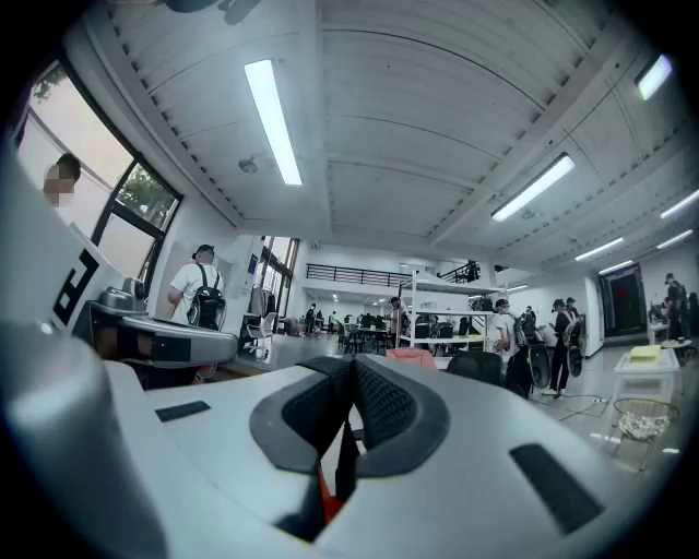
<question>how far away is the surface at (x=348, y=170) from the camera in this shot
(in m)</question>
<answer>1.803 m</answer>
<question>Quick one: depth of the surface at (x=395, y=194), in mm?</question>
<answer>2116 mm</answer>
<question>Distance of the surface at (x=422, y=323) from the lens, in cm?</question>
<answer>227.8 cm</answer>
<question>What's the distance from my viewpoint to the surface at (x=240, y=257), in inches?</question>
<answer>131.1 in</answer>
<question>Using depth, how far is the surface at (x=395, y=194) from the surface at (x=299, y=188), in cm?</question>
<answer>136.5 cm</answer>
